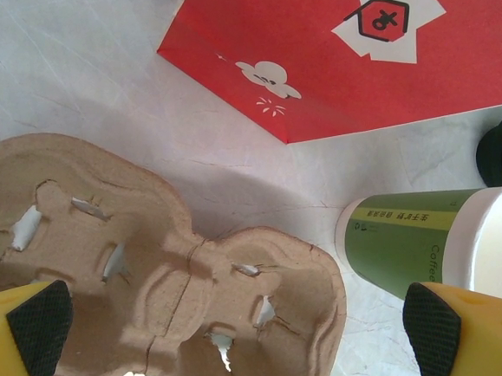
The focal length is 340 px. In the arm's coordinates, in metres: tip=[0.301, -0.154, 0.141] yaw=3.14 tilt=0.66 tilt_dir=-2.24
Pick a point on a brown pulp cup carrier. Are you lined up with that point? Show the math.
Brown pulp cup carrier: pixel (135, 257)
Spot straight below the gripper: (162, 250)
Offset right in the image ~ -0.010 m
Offset up in the image ~ -0.005 m
Image right, in the arm's axes = (cos(yaw), sin(yaw)) = (cos(3.14), sin(3.14)) = (-1.000, 0.002)
Image up, in the arm's axes = (-sin(yaw), cos(yaw)) = (-0.002, -1.000)
Move = offset right * image right + offset up * image up = -0.010 * (-1.000, 0.002) + (-0.005) * (-0.002, -1.000) = (0.010, 0.005) m
Goal = tip + move = (0.301, -0.154) + (0.010, 0.005) = (0.311, -0.149) m
Distance to move = sqrt(0.010**2 + 0.005**2) = 0.011 m
Lined up (within 0.02 m)? 0.011 < 0.02, so yes
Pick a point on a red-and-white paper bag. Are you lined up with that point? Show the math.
Red-and-white paper bag: pixel (352, 49)
Spot straight below the gripper: (162, 250)
Offset right in the image ~ 0.054 m
Offset up in the image ~ 0.083 m
Image right, in the arm's axes = (cos(yaw), sin(yaw)) = (cos(3.14), sin(3.14)) = (-1.000, 0.002)
Image up, in the arm's axes = (-sin(yaw), cos(yaw)) = (-0.002, -1.000)
Move = offset right * image right + offset up * image up = 0.054 * (-1.000, 0.002) + 0.083 * (-0.002, -1.000) = (-0.054, -0.083) m
Goal = tip + move = (0.301, -0.154) + (-0.054, -0.083) = (0.247, -0.237) m
Distance to move = sqrt((-0.054)**2 + (-0.083)**2) = 0.099 m
Lined up (within 0.02 m)? 0.099 >= 0.02, so no
